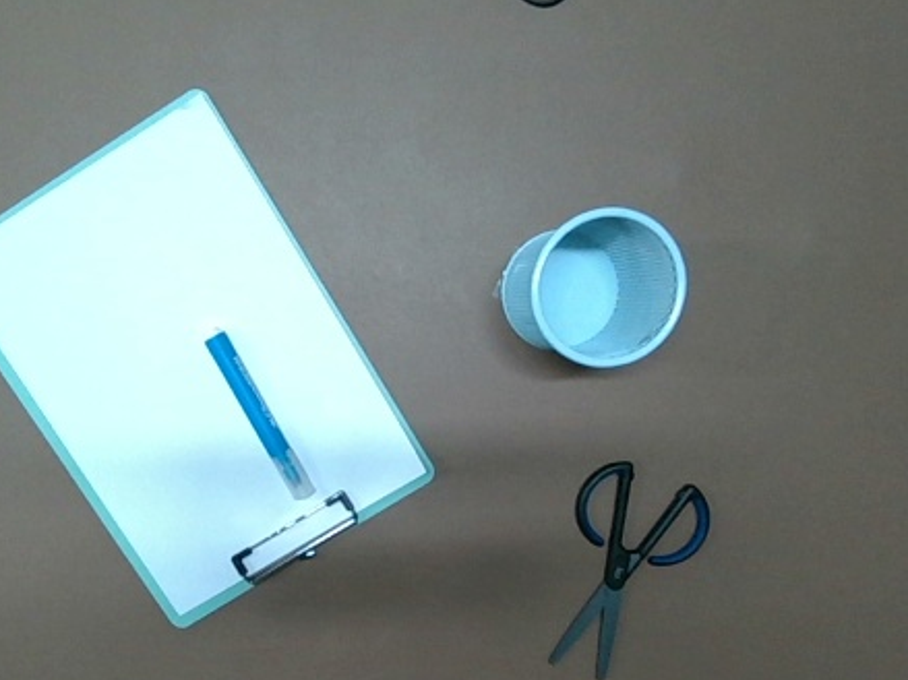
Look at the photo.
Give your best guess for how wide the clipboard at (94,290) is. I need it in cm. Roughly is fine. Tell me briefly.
The clipboard at (94,290) is approximately 22cm in width.
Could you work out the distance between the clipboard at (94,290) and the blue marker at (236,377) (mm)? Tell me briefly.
The estimated distance from the blue marker at (236,377) to the clipboard at (94,290) is 115mm.
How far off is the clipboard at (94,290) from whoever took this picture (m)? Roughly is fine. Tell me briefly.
Looking through the camera, the clipboard at (94,290) is about 0.55m away.
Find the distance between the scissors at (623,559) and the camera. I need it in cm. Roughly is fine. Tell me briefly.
The camera sees the scissors at (623,559) at a depth of 58cm.
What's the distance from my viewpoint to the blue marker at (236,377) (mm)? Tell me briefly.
The blue marker at (236,377) lies at roughly 545mm from the camera.
